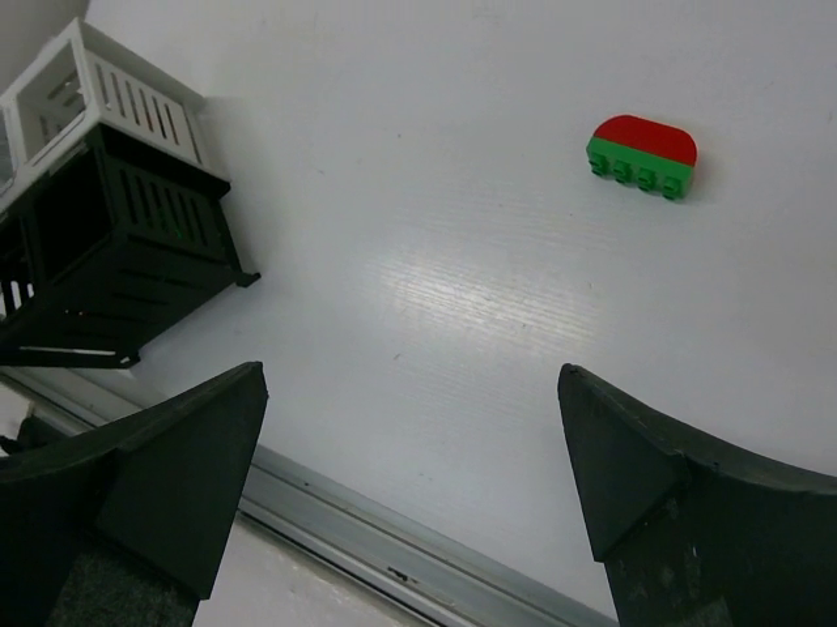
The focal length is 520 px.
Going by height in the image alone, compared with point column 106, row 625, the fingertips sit higher.
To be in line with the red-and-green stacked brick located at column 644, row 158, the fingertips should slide 13.3 cm to the right.
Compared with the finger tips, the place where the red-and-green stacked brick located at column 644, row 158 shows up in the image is higher.
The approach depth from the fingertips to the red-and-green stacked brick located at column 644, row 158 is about 18.7 cm.
